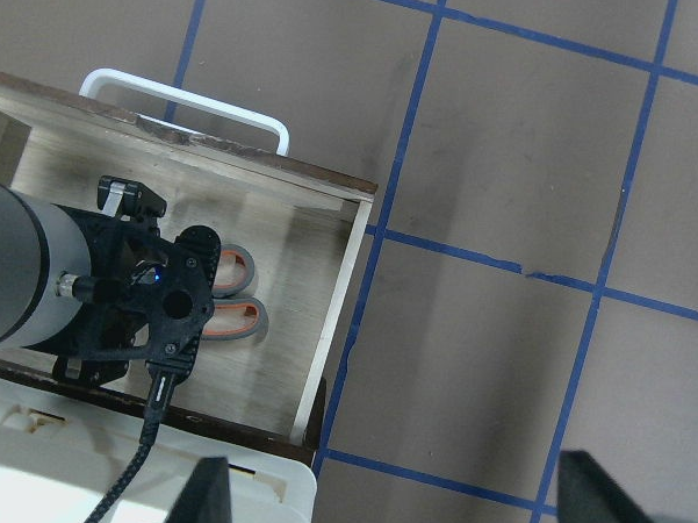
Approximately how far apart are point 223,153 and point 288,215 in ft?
0.26

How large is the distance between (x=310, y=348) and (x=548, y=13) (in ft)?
1.39

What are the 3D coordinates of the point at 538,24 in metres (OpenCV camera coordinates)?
(0.197, -0.246, 0.556)

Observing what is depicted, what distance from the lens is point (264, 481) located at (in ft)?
1.01

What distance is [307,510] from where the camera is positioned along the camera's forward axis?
0.29 metres

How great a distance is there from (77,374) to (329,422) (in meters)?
0.29

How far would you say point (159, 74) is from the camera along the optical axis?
1.823ft

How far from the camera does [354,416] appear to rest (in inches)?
22.04

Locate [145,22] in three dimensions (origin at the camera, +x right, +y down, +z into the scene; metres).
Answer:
(-0.209, -0.246, 0.554)

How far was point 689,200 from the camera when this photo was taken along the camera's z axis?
55.9 centimetres

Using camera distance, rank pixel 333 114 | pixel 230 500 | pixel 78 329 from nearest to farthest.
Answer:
pixel 230 500 → pixel 78 329 → pixel 333 114

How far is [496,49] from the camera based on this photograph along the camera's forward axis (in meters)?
0.56

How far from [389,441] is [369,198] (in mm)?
282

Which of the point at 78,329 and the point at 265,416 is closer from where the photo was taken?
the point at 78,329

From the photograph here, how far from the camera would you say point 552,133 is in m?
0.56

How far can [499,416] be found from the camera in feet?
1.84

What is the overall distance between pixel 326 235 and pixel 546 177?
0.26m

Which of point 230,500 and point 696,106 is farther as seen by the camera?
point 696,106

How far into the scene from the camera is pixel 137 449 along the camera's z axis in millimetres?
309

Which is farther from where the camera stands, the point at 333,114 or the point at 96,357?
the point at 333,114

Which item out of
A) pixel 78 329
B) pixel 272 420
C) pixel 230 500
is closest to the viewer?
pixel 230 500

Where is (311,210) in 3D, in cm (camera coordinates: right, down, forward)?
(-3.1, -4.2, 45.1)

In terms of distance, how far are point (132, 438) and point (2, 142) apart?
28.2 centimetres
